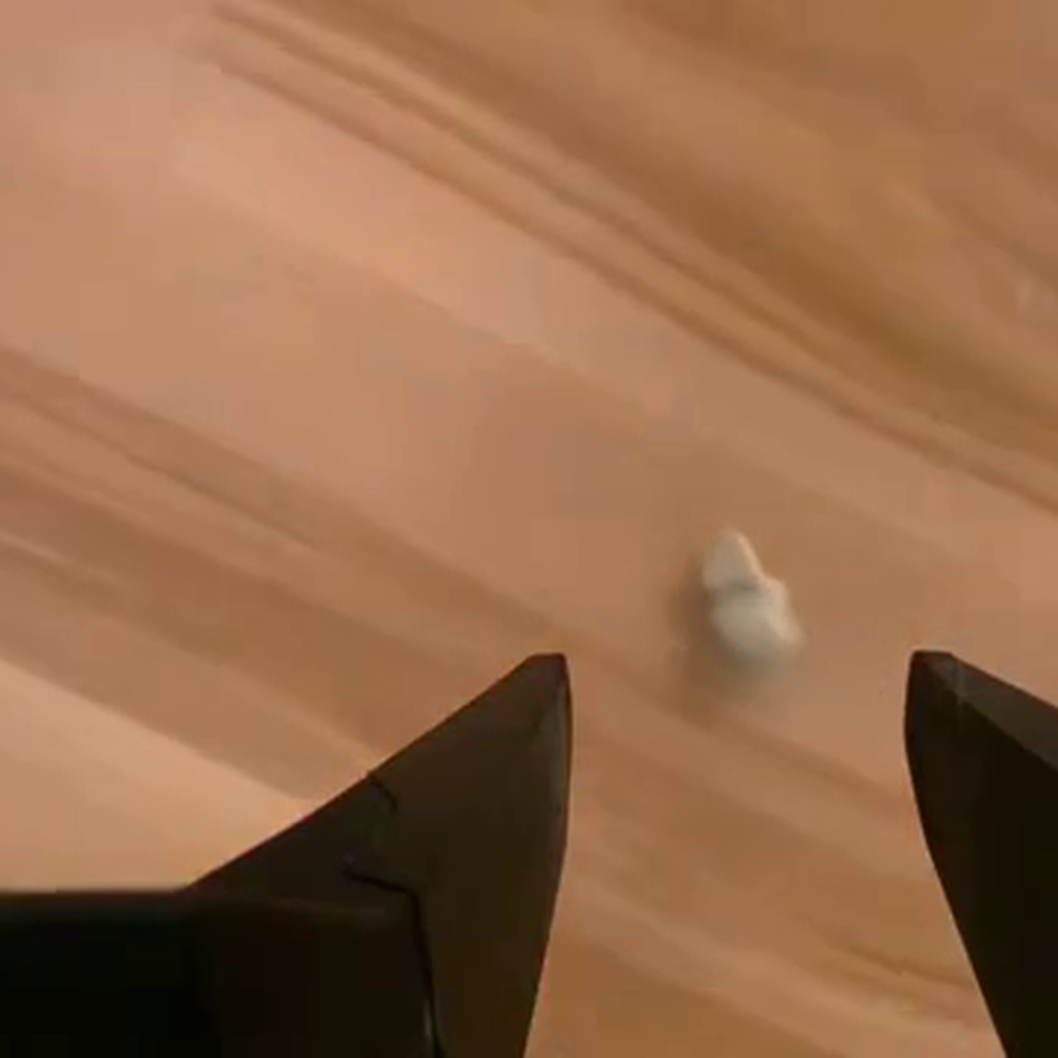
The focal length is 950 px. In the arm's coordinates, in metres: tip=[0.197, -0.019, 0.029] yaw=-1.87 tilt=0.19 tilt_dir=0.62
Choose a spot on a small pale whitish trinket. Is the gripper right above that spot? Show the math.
Small pale whitish trinket: pixel (750, 612)
Where the gripper would land: (768, 594)
Gap right in the picture ≈ -0.002 m
Gap up in the picture ≈ -0.003 m
Picture right, in the arm's axes = (cos(yaw), sin(yaw)) = (cos(-1.87), sin(-1.87)) = (-0.295, -0.956)
Picture up, in the arm's axes = (-sin(yaw), cos(yaw)) = (0.956, -0.295)
Move = gap right × picture right + gap up × picture up = -0.002 × (-0.295, -0.956) + (-0.003) × (0.956, -0.295) = (-0.002, 0.003) m
New position = tip + move = (0.197, -0.019) + (-0.002, 0.003) = (0.195, -0.016) m
Distance to move = √((-0.002)² + 0.003²) = 0.004 m
Lined up (within 0.02 m)? 0.004 < 0.02, so yes
